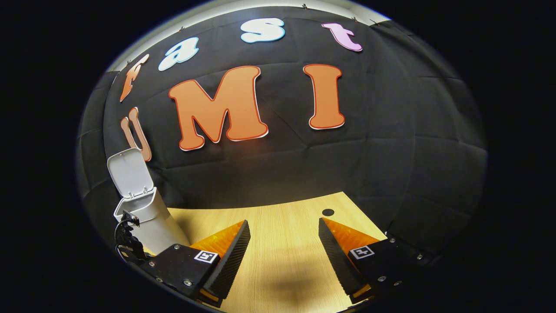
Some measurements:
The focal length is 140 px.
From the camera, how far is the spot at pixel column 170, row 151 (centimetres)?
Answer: 51 cm
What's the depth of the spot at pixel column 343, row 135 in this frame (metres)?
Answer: 0.59 m
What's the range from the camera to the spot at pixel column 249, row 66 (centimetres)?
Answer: 42 cm
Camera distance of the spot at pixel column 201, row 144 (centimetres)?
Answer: 52 cm
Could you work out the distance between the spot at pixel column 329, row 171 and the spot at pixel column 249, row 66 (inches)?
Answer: 25 in
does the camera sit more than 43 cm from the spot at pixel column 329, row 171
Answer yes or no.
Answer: Yes
